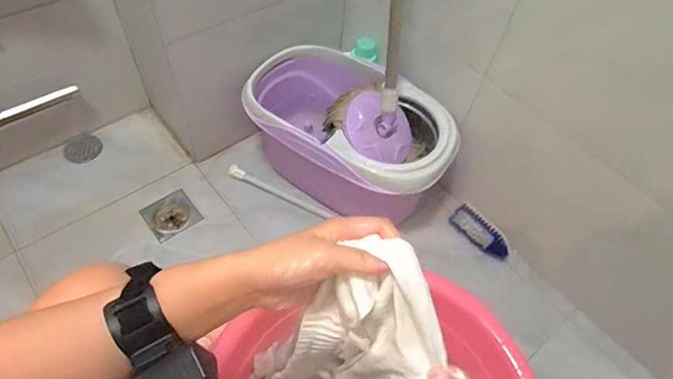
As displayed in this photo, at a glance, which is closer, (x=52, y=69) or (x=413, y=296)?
(x=413, y=296)

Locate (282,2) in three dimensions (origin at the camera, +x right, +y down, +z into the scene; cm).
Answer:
(-10.9, -37.9, 89.4)

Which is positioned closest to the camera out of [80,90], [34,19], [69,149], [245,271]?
[245,271]

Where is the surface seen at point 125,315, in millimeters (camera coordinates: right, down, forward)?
(-143, 85, 300)

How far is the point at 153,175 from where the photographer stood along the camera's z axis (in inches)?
38.54

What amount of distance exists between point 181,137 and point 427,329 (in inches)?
33.19

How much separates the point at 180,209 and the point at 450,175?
57.3cm

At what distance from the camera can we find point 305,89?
990mm

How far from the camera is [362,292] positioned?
12.89 inches

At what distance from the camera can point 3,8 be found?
29.23 inches

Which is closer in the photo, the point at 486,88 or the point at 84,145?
the point at 486,88

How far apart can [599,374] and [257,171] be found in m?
0.80

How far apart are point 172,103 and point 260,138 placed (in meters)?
0.21

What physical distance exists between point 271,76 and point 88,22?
1.166 ft

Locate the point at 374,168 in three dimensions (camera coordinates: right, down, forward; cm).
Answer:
(6.6, -3.7, 77.2)

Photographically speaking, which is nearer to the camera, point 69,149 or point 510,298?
point 510,298

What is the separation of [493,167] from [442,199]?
12.9 centimetres

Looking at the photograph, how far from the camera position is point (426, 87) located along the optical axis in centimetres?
89.4

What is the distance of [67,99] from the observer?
91.3cm

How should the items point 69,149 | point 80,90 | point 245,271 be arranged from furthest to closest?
point 69,149, point 80,90, point 245,271

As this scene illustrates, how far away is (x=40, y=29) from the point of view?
0.80m

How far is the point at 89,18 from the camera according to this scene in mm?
839

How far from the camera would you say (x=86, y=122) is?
0.98 m
